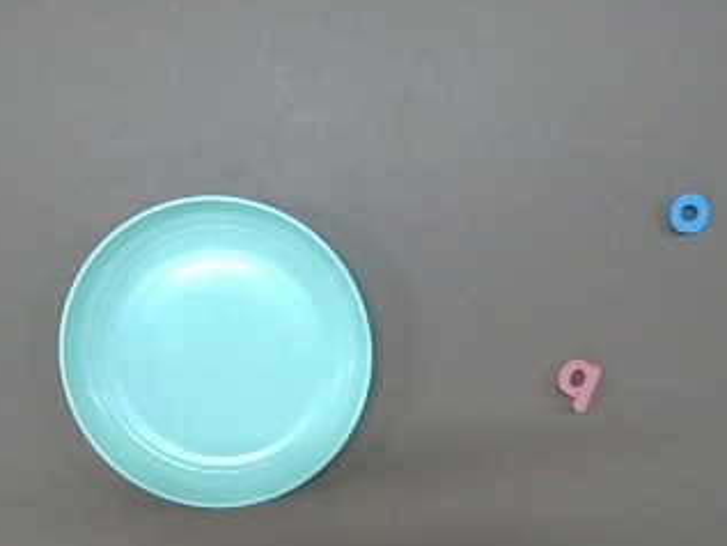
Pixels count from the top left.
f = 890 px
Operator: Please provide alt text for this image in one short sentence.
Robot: A turquoise plate and two small colored letters rest on a plain gray surface.
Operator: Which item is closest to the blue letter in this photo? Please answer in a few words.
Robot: The pink letter
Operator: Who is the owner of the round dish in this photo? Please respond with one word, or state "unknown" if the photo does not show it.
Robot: Unknown
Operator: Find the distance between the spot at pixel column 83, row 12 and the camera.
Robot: Approximately 0.573 m.
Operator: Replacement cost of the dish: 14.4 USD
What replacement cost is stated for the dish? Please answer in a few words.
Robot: 14.4 USD
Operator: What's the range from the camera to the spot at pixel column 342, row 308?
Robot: Approximately 0.568 m.
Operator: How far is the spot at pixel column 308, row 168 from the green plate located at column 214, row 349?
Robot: Approximately 0.131 m.
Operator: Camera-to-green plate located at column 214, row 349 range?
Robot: Approximately 0.575 m.
